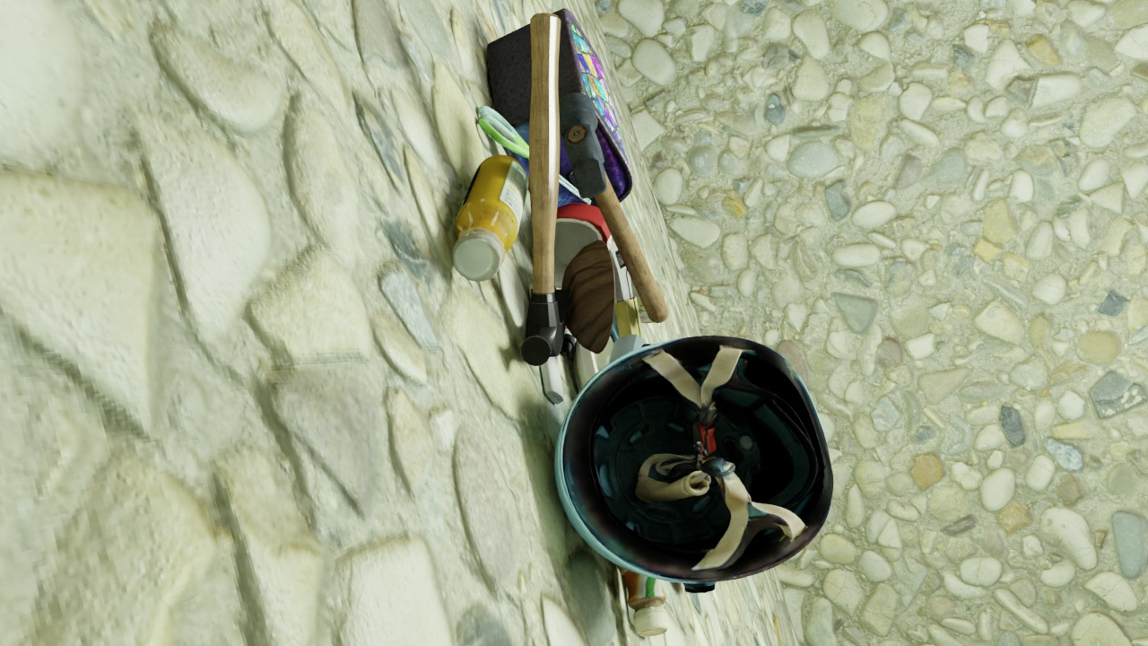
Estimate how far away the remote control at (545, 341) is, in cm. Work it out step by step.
Opposite edges: (552, 293), (552, 404)
Real size across the line of sight ≈ 11.5 cm
Apparent size = 404 − 293 = 111 px
Focal length ≈ 820 px
Distance = focal length × real size / apparent size = 820 × 11.5 / 111 = 85.0 cm
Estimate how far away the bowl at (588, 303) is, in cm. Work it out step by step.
Opposite edges: (593, 241), (593, 353)
Real size across the line of sight ≈ 11.7 cm
Apparent size = 353 − 241 = 112 px
Distance = focal length × real size / apparent size = 820 × 11.7 / 112 = 85.7 cm
